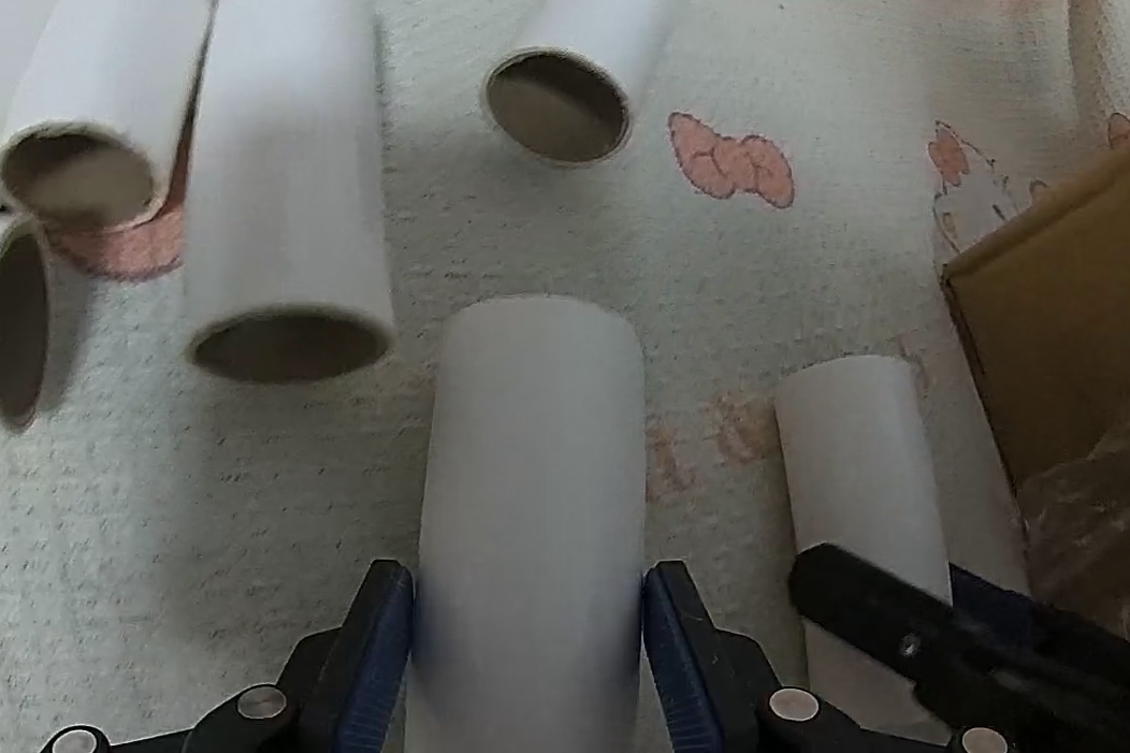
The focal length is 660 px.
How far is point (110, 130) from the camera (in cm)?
10.1
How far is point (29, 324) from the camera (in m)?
0.108
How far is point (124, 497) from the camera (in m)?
0.117
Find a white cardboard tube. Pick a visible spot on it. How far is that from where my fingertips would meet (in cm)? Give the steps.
Where the fingertips would meet: at (540, 586), depth ≈ 13.1 cm
White cardboard tube: at (531, 555), depth ≈ 10.4 cm
Forward = object depth − fingertip depth = 10.4 − 13.1 = -2.7 cm
Right of the fingertips ≈ -0.1 cm
Down from the fingertips ≈ -1.2 cm
Distance = √(forward² + right² + down²) = √((-2.7)² + (-0.1)² + (-1.2)²) = 3.0 cm
